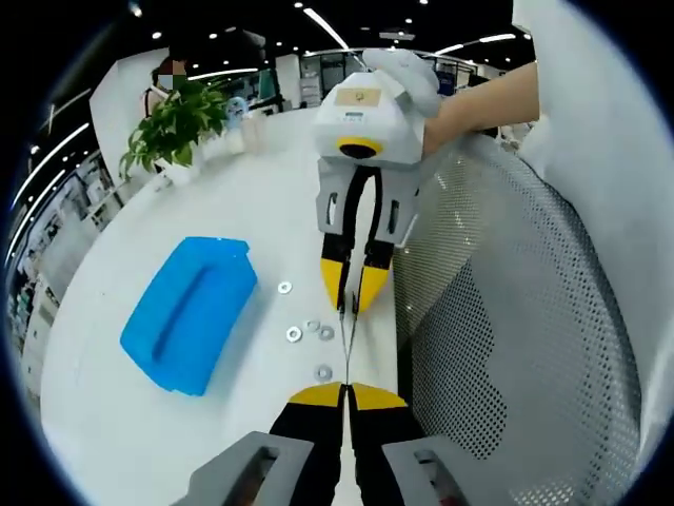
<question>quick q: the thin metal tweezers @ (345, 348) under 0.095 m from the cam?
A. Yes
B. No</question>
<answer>B.</answer>
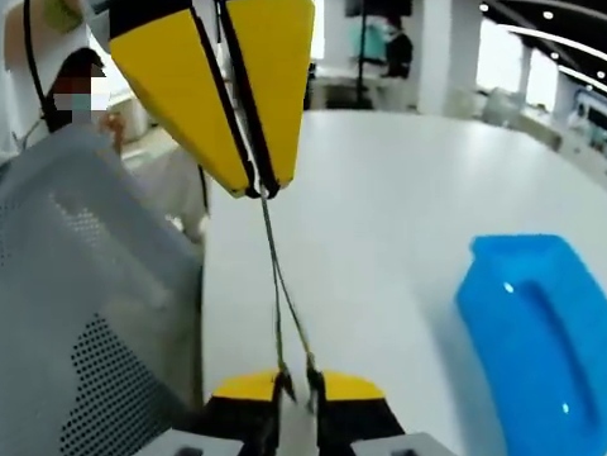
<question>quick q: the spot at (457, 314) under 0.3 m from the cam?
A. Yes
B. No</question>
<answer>A.</answer>
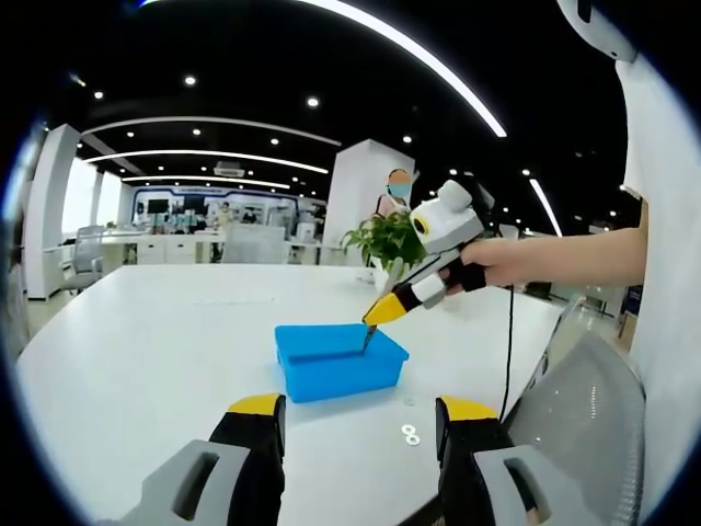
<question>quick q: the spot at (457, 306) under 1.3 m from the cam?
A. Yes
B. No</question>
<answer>A.</answer>
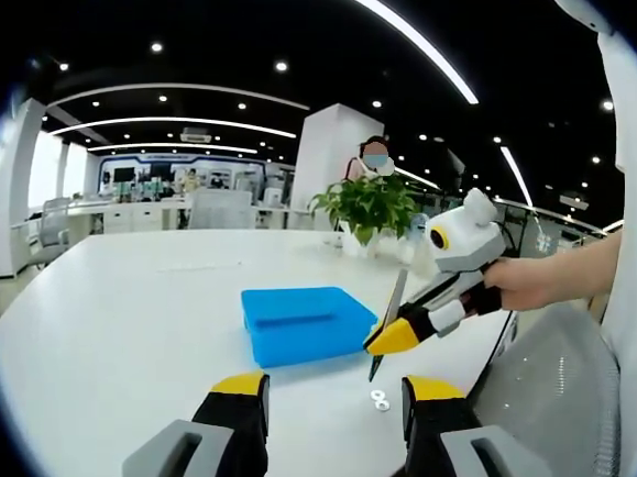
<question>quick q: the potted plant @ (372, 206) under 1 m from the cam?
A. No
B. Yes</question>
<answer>B.</answer>
